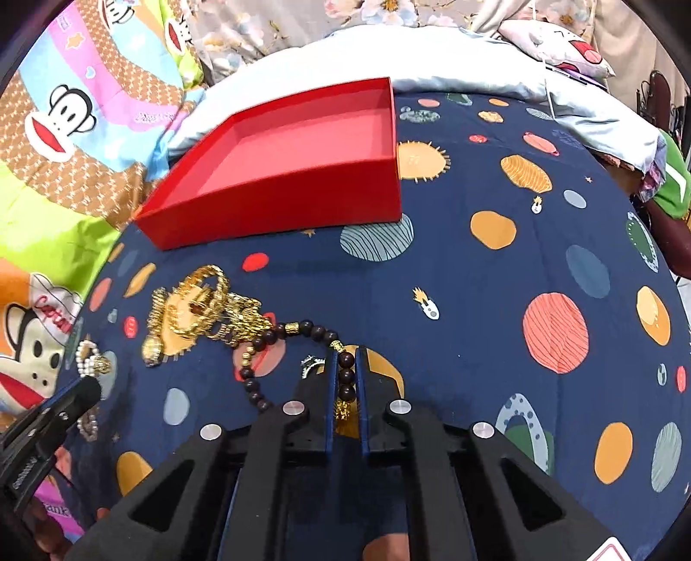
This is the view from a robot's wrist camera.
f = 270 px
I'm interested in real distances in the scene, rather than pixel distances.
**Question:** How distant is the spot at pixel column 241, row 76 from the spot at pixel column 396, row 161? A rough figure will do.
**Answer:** About 94 centimetres.

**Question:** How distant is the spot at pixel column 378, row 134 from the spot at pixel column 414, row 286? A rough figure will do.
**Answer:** About 20 centimetres.

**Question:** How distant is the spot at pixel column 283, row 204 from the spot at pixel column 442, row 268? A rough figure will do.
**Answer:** About 11 centimetres.

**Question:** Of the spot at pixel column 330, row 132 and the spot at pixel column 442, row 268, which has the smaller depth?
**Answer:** The spot at pixel column 442, row 268, it seems.

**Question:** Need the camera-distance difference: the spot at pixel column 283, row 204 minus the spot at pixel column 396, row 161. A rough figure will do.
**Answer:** 4 centimetres farther.

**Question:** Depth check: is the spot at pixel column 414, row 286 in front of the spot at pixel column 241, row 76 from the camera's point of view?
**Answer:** Yes.

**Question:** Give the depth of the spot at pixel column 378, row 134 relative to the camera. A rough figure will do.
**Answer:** Close to 25 centimetres.

